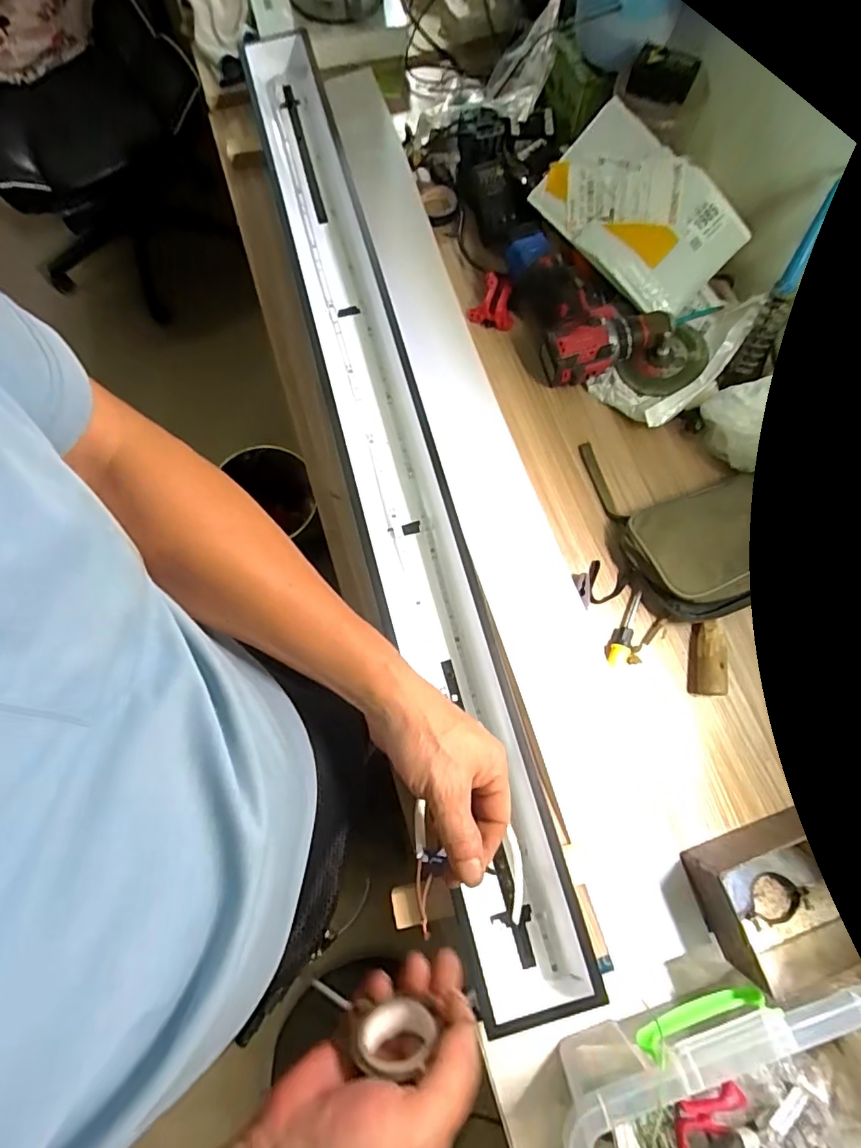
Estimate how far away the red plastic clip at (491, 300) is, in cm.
66.6
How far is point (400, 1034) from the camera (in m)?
0.29
